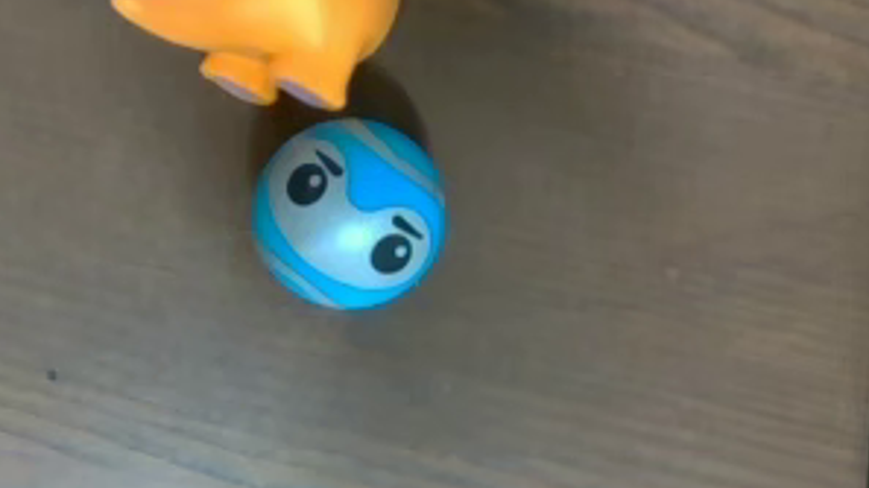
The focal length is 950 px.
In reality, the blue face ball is 55 mm wide.
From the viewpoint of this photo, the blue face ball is 266 mm away.
